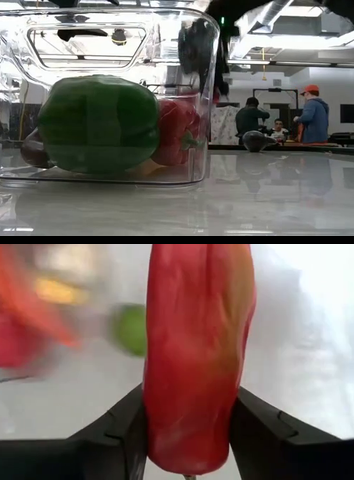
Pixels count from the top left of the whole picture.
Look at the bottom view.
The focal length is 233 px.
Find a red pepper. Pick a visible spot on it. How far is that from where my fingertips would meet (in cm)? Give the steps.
Where the fingertips would meet: pixel (185, 393), depth ≈ 10.9 cm
Red pepper: pixel (193, 430), depth ≈ 8.2 cm
Ahead = object depth - fingertip depth = 8.2 - 10.9 = -2.7 cm
Right of the fingertips ≈ 0.0 cm
Down from the fingertips ≈ 0.9 cm
Total distance = √(ahead² + right² + down²) = √((-2.7)² + 0.0² + 0.9²) = 2.8 cm
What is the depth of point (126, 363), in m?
0.250
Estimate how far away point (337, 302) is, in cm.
17.0
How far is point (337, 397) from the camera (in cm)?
18.6
